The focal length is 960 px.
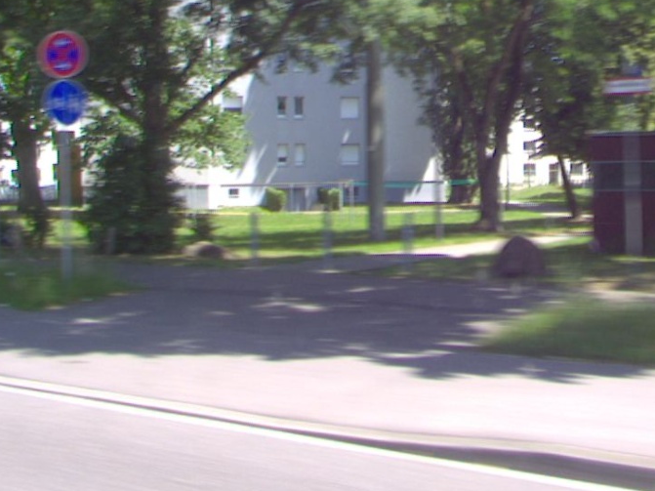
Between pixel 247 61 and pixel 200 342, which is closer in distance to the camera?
pixel 200 342

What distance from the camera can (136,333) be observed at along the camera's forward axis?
33.7 ft

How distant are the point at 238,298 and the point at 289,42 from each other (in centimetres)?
834

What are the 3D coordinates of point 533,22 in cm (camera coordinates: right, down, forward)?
(580, -602, 2619)

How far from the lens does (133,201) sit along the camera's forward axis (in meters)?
20.1

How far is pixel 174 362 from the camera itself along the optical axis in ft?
28.4

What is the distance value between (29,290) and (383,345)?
5.75 meters

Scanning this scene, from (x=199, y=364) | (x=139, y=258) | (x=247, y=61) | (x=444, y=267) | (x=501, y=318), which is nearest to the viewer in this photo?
(x=199, y=364)

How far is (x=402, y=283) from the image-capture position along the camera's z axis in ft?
44.0

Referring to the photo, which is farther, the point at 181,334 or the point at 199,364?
the point at 181,334

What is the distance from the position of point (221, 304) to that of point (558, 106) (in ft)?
74.5

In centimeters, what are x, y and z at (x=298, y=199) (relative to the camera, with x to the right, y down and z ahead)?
(-161, -264, 5715)

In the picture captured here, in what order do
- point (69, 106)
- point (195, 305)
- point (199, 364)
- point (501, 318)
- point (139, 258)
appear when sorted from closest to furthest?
point (199, 364) → point (501, 318) → point (195, 305) → point (69, 106) → point (139, 258)

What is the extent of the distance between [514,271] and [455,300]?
2.02 meters

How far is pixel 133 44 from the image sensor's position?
20891 mm

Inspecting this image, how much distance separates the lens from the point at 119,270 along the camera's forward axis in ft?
53.9

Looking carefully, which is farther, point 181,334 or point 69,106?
point 69,106

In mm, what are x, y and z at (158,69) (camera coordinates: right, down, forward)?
(-3232, -3316, 19101)

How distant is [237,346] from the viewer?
9.34m

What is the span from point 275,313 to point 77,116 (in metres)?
4.30

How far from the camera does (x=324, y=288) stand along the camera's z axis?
13.3 metres

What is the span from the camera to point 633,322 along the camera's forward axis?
796 cm

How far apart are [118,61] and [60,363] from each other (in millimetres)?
10880
